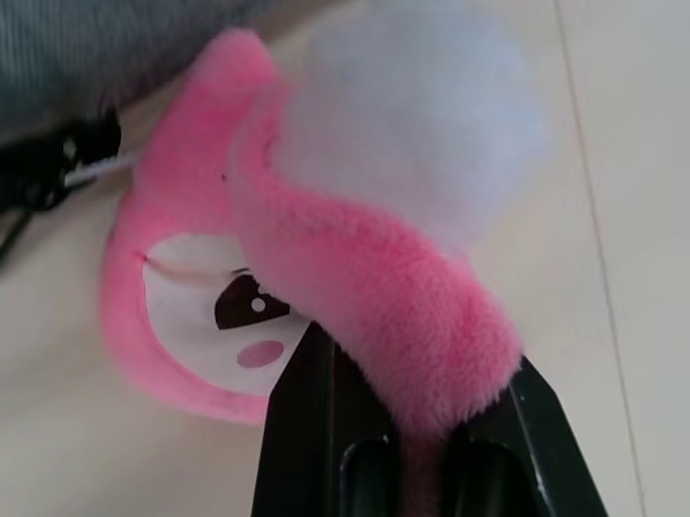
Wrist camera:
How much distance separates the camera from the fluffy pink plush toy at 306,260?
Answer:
0.072m.
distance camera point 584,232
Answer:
0.178m.
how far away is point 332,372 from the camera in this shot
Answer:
0.066m.
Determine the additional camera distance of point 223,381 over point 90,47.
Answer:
0.031m.
